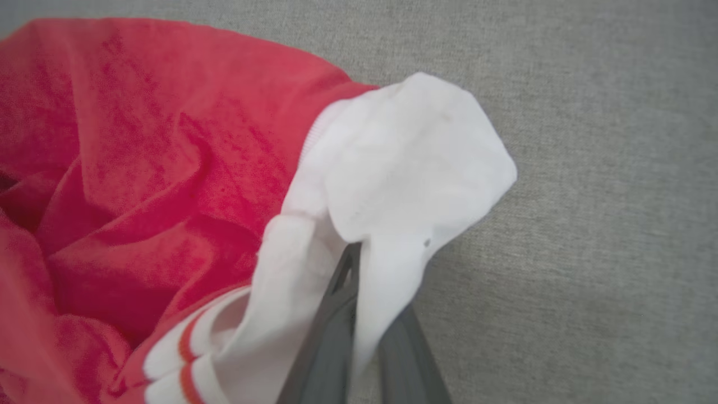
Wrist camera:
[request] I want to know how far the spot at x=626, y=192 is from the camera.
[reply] 11.2 cm.
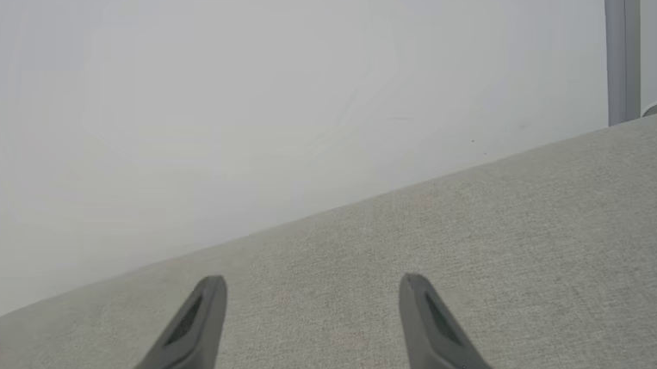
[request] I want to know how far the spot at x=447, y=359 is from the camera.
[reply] 7.8 cm.
